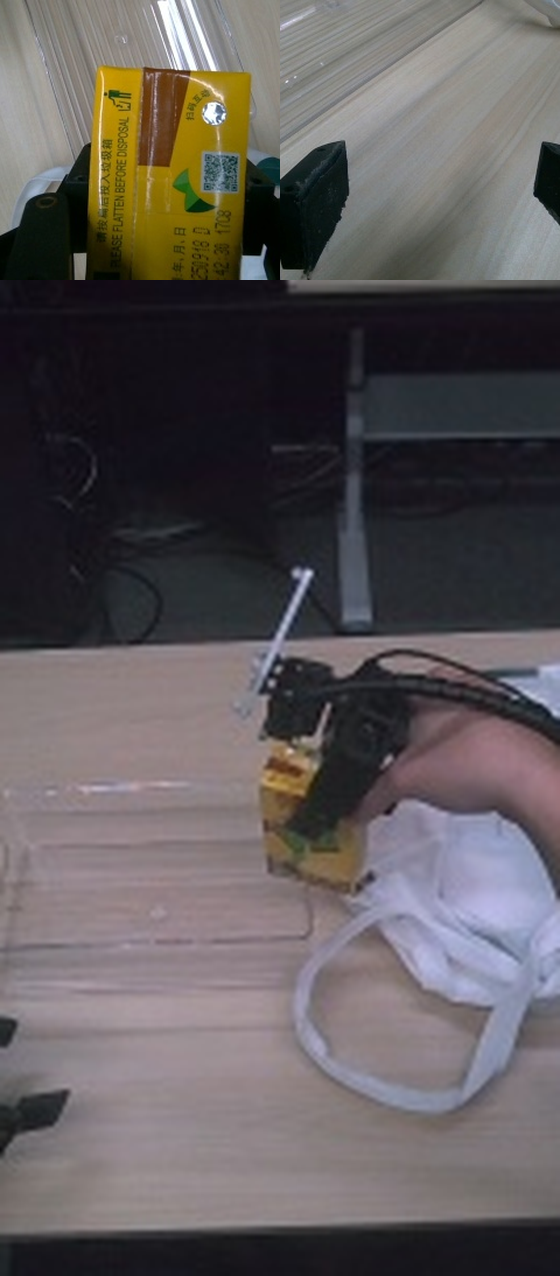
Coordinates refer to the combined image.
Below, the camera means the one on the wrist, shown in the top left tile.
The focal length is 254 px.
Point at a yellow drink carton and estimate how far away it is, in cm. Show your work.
Location: (172, 175)
Opposite edges: (90, 172), (245, 180)
Span in the image = sqrt((245 - 90)^2 + (180 - 172)^2) = 155 px
Actual span: about 4.3 cm
Depth = focal length * actual span / span in the image = 254 * 4.3 / 155 = 7.0 cm
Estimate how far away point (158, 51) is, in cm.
28.1
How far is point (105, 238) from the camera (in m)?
0.07
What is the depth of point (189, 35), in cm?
28.4
